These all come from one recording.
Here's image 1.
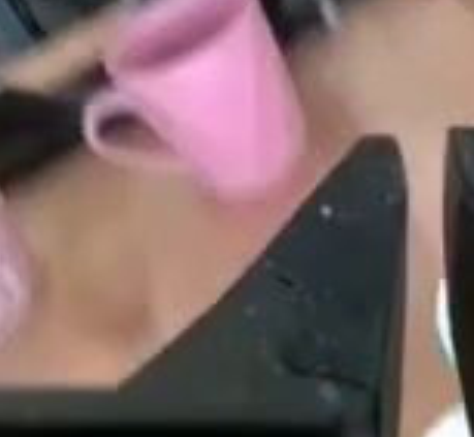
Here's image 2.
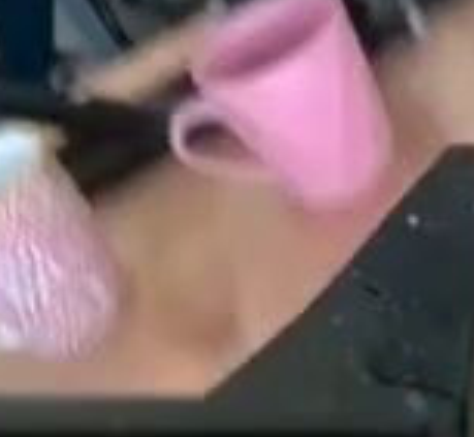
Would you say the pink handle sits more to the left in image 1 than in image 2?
yes

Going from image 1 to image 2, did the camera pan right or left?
left

